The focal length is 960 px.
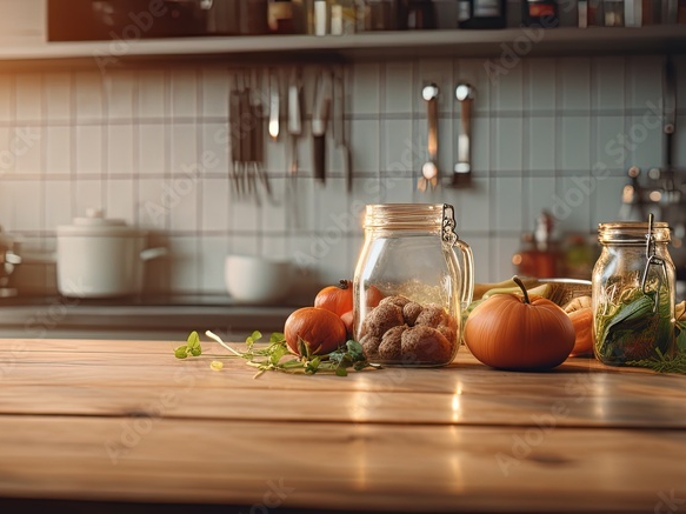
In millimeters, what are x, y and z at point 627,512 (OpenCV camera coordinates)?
(152, 136, 522)

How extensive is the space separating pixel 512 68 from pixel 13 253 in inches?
60.3

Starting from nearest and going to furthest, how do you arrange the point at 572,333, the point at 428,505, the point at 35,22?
the point at 428,505, the point at 572,333, the point at 35,22

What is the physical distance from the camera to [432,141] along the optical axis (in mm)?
2790

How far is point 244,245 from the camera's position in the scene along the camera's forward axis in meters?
2.86

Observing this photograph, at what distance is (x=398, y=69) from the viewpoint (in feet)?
9.24

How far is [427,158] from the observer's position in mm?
2813

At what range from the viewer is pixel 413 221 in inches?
40.1

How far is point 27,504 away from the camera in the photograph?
0.54 meters

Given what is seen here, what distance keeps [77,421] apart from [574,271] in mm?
2148

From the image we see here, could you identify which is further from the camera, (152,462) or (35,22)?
(35,22)

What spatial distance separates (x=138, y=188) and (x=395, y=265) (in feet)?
6.52

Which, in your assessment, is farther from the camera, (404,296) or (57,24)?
(57,24)

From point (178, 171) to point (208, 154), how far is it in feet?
0.35

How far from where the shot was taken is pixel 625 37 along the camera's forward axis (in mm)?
2487

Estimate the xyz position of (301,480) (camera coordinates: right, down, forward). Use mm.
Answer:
(-24, 132, 565)

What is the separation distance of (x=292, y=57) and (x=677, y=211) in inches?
44.7

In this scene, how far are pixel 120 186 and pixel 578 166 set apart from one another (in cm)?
135

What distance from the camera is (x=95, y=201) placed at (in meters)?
2.89

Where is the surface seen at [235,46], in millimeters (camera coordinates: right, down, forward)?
(-286, -561, 2538)

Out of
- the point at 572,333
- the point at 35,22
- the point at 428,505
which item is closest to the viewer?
the point at 428,505

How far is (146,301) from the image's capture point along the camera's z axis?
252cm

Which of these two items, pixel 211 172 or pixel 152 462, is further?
pixel 211 172
